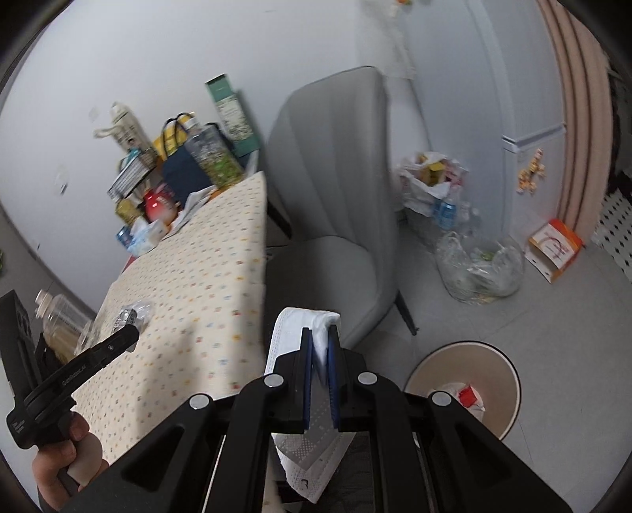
Q: Tell me if the spot at pixel (481, 245) is nearer to the camera than 200 cm.
A. Yes
B. No
A: A. Yes
Q: Tell me if the spot at pixel (221, 229) is nearer to the camera than 20 cm.
A. No
B. Yes
A: A. No
Q: Tell me if the spot at pixel (270, 90) is nearer to the camera than 50 cm.
A. No
B. Yes
A: A. No
Q: Tell me if the spot at pixel (503, 291) is nearer to the camera than 40 cm.
A. No
B. Yes
A: A. No
Q: Tell me if the spot at pixel (179, 261) is nearer to the camera than 20 cm.
A. Yes
B. No
A: B. No
